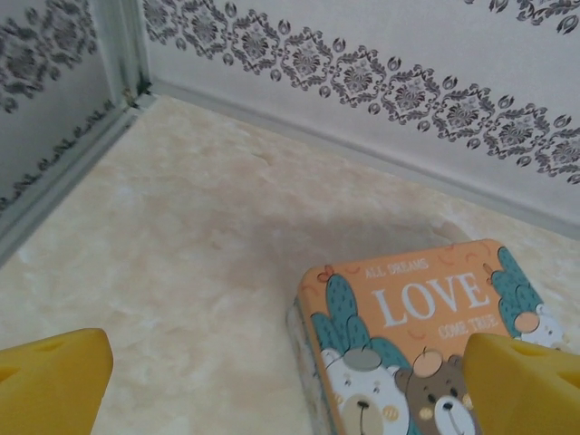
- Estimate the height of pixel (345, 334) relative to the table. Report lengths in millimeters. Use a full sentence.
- Pixel (345, 334) is 73 mm above the table.
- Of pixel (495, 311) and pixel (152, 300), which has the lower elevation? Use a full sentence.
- The one that's lower is pixel (152, 300).
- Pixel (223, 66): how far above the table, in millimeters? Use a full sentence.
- Pixel (223, 66) is 34 mm above the table.
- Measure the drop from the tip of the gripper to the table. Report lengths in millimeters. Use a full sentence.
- The tool tip's height over the table is 187 mm.
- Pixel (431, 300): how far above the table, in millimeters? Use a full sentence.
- Relative to the table, the height of pixel (431, 300) is 73 mm.
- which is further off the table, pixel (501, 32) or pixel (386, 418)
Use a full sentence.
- Of pixel (501, 32) and pixel (386, 418), pixel (501, 32) is higher.
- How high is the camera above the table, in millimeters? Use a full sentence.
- The lens's height over the table is 282 mm.
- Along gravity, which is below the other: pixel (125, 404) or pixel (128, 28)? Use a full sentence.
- The one that's lower is pixel (125, 404).
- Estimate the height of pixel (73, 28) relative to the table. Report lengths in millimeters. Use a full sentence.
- Pixel (73, 28) is 70 mm above the table.
